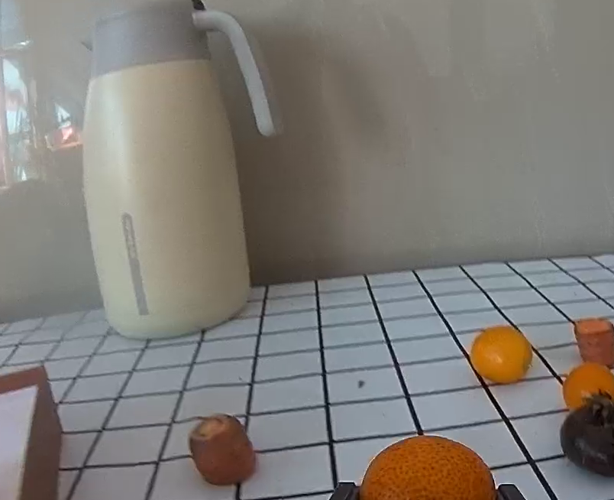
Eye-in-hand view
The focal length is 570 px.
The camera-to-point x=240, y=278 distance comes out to 19 inches.
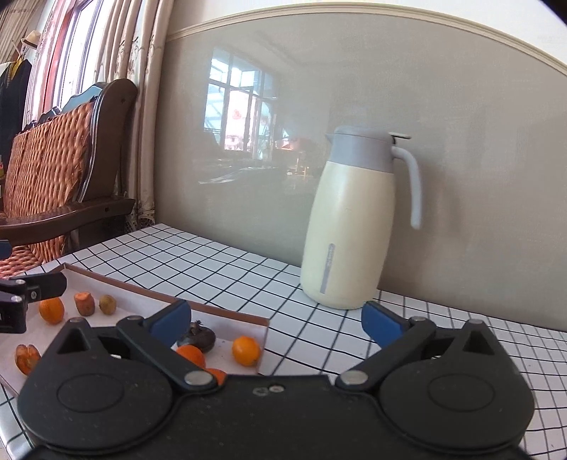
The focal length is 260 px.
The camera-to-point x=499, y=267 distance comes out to 15 inches.
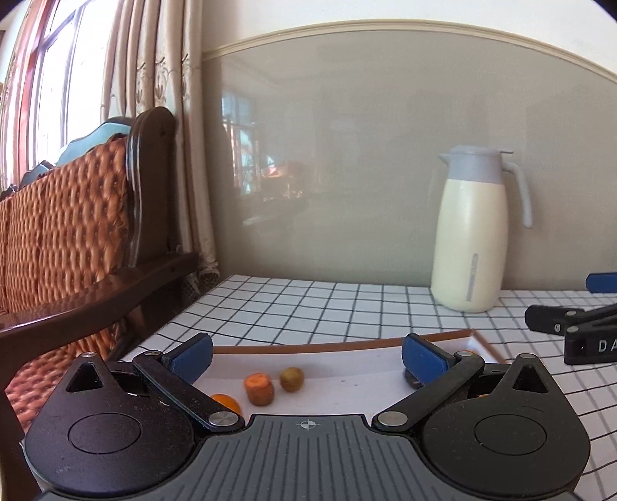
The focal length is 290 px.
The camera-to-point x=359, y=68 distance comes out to 19 inches.
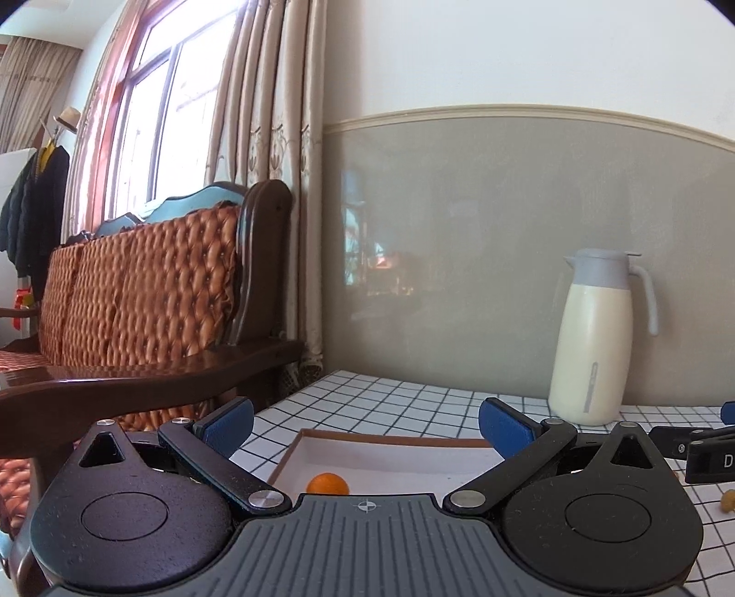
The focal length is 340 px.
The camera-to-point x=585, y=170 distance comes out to 20 inches.
